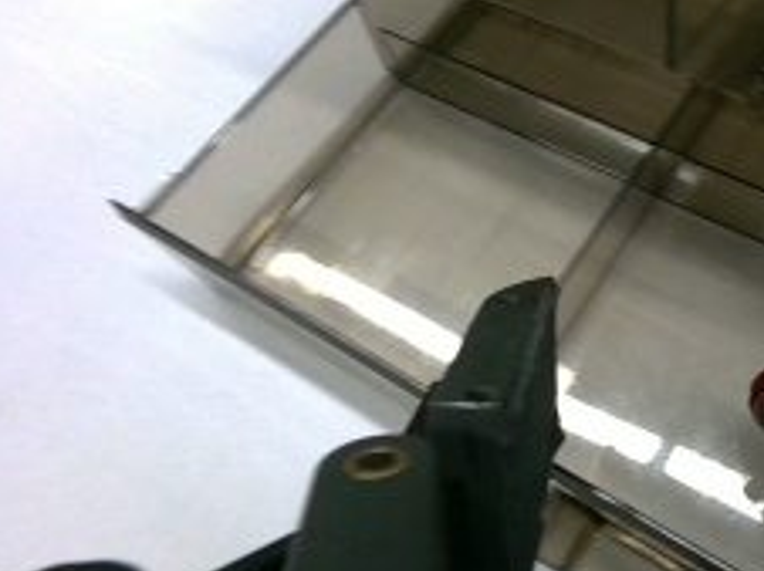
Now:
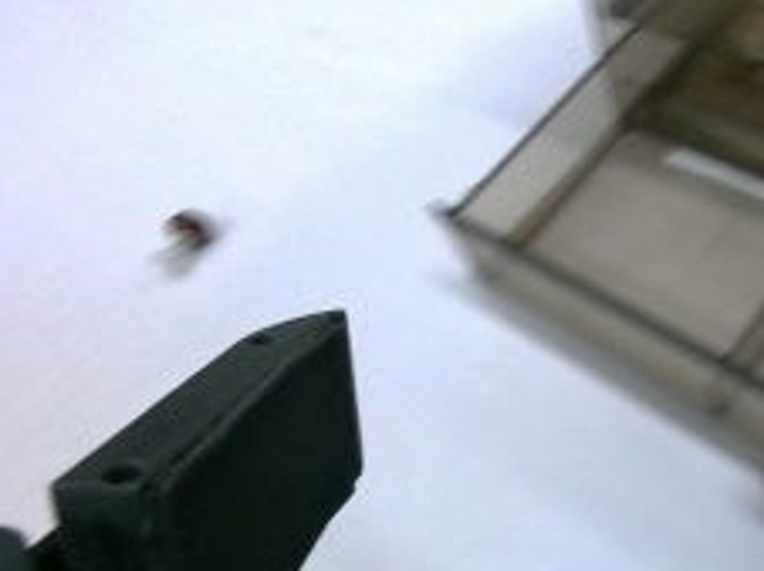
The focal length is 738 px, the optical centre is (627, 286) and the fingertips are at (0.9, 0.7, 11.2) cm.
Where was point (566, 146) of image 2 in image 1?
[323, 107]
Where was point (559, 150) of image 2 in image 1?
[313, 112]
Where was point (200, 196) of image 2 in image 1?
out of view
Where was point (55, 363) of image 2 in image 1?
out of view
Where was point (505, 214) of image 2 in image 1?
[229, 208]
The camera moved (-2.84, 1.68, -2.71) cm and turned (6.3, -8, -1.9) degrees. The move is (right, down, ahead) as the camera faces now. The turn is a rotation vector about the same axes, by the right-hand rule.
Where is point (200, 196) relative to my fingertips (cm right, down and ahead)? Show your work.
In image 1: out of view, so can't triangulate
Depth ≈ 23.9 cm
Right of the camera ≈ -14.0 cm
Down from the camera ≈ -2.9 cm
From the fingertips = (right, down, depth) - fingertips = (-14.0, -2.9, 23.9) - (0.9, 0.7, 11.2) = (-14.9, -3.6, 12.7) cm
Would closing now pinch that exact spot? no
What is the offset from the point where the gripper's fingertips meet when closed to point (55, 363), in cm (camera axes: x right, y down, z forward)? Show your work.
In image 1: out of view, so can't triangulate
Depth ≈ 20.5 cm
Right of the camera ≈ -16.1 cm
Down from the camera ≈ 2.2 cm
From the fingertips = (right, down, depth) - fingertips = (-16.1, 2.2, 20.5) - (0.9, 0.7, 11.2) = (-17.0, 1.5, 9.3) cm
Would closing now pinch that exact spot? no
